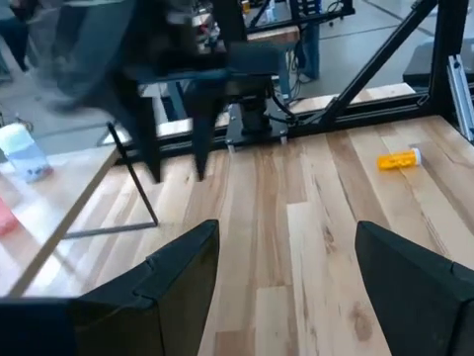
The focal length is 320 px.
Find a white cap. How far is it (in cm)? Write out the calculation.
Position in the image: (13, 138)
Endpoints: (6, 125), (18, 149)
Span in pixels = sqrt((18 - 6)^2 + (149 - 125)^2) = 27 px
Physical span: about 3.1 cm
Depth = focal length * physical span / span in pixels = 320 * 3.1 / 27 = 36.7 cm
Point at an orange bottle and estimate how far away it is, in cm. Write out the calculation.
Position in the image: (399, 159)
Endpoints: (377, 163), (420, 156)
Span in pixels = sqrt((420 - 377)^2 + (163 - 156)^2) = 44 px
Physical span: about 6.4 cm
Depth = focal length * physical span / span in pixels = 320 * 6.4 / 44 = 46.5 cm
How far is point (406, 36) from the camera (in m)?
0.539
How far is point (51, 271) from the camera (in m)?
0.456
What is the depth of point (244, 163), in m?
0.599
